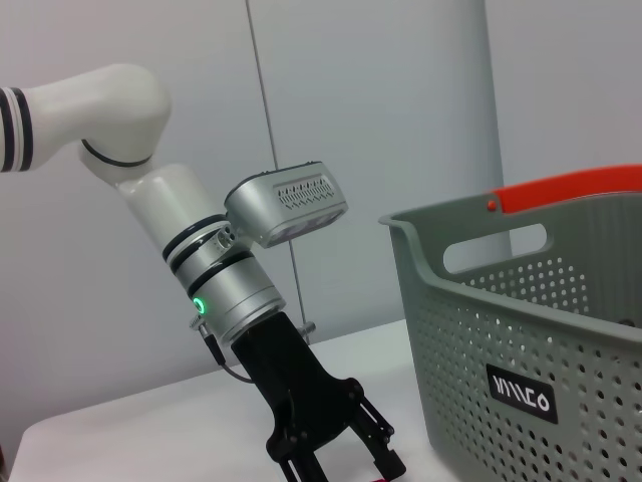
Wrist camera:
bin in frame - Yes
